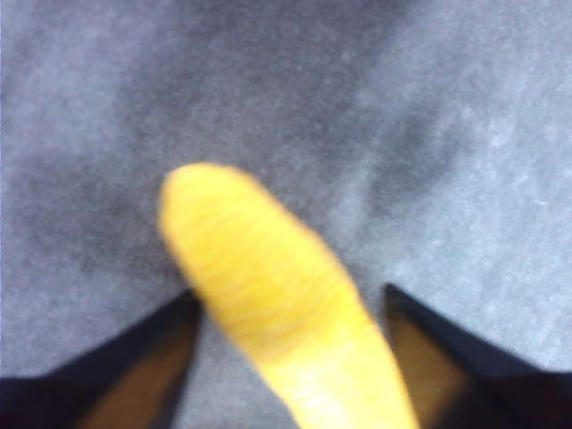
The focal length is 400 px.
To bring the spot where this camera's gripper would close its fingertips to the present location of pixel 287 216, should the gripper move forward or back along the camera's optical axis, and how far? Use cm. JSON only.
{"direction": "forward", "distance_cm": 2.5}

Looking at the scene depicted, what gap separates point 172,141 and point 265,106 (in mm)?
35

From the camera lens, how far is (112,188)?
0.427ft

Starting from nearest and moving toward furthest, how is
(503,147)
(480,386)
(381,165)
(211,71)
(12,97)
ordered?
(480,386) → (12,97) → (211,71) → (381,165) → (503,147)

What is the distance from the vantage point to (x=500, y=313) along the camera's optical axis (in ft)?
0.727

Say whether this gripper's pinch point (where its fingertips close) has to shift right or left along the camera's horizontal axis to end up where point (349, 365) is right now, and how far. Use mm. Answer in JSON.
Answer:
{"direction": "right", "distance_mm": 19}

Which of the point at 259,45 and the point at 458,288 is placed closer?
the point at 259,45

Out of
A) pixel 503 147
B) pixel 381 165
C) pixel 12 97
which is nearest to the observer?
pixel 12 97

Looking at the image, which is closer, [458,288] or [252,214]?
[252,214]

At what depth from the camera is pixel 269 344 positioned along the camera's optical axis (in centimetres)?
13.1

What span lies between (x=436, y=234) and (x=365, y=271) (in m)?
0.041

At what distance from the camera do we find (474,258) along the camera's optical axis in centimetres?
20.5

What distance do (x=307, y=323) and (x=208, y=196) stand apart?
0.052 meters

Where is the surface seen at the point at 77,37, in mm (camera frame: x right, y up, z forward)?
(-63, 52, 119)

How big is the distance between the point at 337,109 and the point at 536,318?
0.178m

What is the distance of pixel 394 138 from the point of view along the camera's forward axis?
6.74 inches

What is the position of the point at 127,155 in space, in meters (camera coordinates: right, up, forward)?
(-0.053, 0.019, 0.130)

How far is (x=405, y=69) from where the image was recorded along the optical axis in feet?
0.547

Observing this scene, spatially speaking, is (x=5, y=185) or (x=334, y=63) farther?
(x=334, y=63)

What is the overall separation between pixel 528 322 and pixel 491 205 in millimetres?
82

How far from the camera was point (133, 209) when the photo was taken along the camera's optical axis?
0.440 feet

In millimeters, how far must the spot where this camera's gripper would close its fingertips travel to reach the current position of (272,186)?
43

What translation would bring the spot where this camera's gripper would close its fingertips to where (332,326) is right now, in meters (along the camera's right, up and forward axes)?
(0.013, -0.010, 0.002)

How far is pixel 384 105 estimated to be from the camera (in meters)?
0.166

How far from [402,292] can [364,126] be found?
7.3 centimetres

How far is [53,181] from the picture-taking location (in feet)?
0.404

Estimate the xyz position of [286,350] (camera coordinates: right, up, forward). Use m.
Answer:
(-0.002, -0.044, 0.132)
